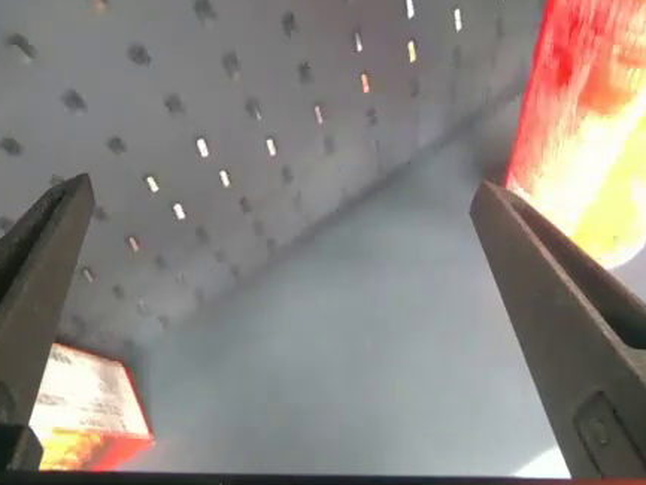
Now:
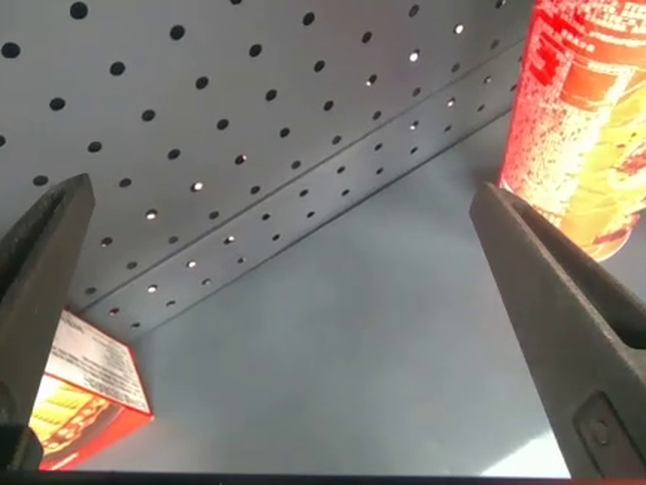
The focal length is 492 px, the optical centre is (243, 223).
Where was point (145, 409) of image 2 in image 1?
[144, 432]
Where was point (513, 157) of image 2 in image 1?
[524, 158]
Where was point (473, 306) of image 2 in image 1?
[481, 310]
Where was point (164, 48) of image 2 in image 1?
[128, 69]
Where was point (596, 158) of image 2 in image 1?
[615, 161]
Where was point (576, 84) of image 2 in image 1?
[595, 85]
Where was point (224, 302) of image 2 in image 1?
[220, 313]
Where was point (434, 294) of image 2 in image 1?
[440, 298]
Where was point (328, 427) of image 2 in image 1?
[334, 445]
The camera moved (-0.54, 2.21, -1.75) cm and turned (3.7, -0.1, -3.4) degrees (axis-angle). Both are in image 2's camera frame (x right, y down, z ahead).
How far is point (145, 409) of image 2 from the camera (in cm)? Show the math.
In image 1: (144, 432)
Lens distortion: small
With the camera's turn undone = (144, 432) rotated by (-3.7, 0.1, 3.4) degrees = (128, 464)
Disparity in y = 464 - 409 = 55 px
Pixels from centre = 464 - 223 = 241 px
Depth = (focal length · move down - pixels from centre · move ahead) / disparity = (492 · 2.21 - 241 · (-1.75)) / 55 = (1087.32 - (-421.75)) / 55 = 1509.07 / 55 = 27.4 cm
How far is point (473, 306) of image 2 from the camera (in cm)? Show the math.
In image 1: (481, 310)
Lens distortion: small
With the camera's turn undone = (481, 310) rotated by (-3.7, 0.1, 3.4) degrees = (479, 358)
Disparity in y = 358 - 306 = 52 px
Pixels from centre = 358 - 223 = 135 px
Depth = (focal length · move down - pixels from centre · move ahead) / disparity = (492 · 2.21 - 135 · (-1.75)) / 52 = (1087.32 - (-236.25)) / 52 = 1323.57 / 52 = 25.5 cm
